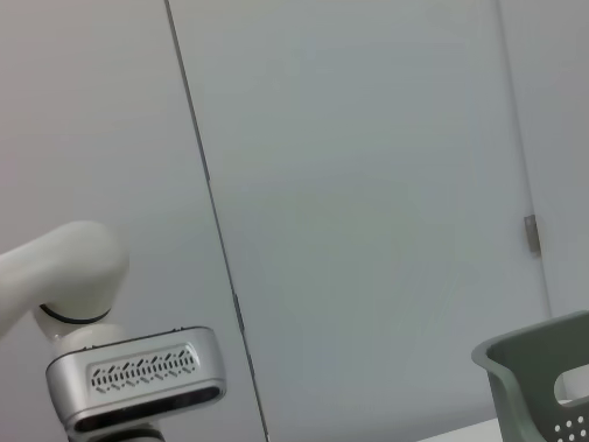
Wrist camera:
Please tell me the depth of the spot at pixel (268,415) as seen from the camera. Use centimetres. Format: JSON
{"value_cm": 82.8}

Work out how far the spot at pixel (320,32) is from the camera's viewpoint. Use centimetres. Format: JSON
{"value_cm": 78.9}

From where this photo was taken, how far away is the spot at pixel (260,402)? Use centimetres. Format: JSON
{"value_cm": 82.5}

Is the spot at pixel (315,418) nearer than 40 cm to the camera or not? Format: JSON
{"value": false}

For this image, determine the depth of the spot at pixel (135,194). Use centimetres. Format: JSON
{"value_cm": 78.7}

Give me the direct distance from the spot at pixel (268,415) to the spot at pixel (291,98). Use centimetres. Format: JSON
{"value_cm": 36.9}

